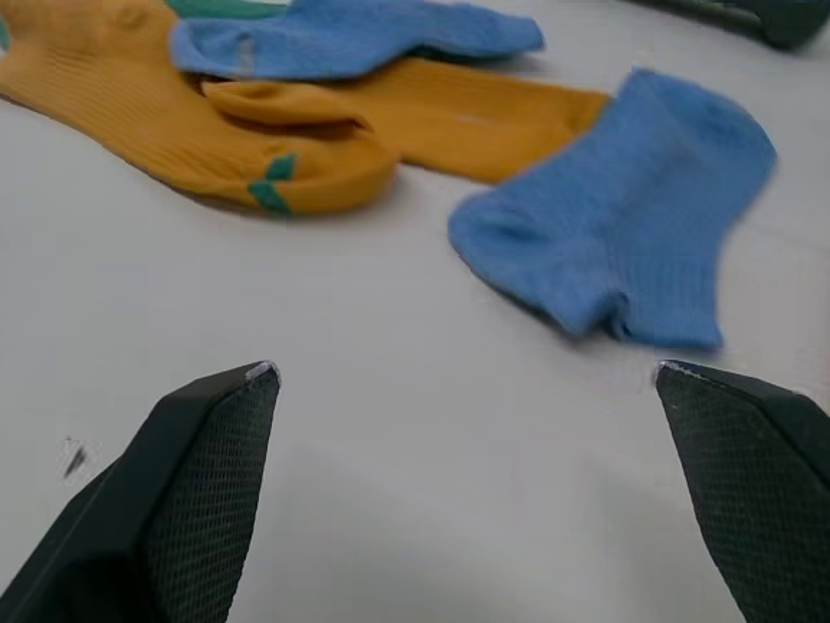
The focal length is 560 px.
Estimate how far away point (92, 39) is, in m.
0.258
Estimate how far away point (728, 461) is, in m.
0.080
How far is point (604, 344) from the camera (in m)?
0.177
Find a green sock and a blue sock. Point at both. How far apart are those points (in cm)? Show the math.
Green sock: at (189, 5), depth ~ 29.7 cm
Blue sock: at (343, 29), depth ~ 28.1 cm
Gap across the image ~ 8.8 cm
Depth gap = 29.7 - 28.1 = 1.6 cm
Distance = sqrt(gap across the image**2 + depth gap**2) = sqrt(8.8**2 + 1.6**2) = 8.9 cm
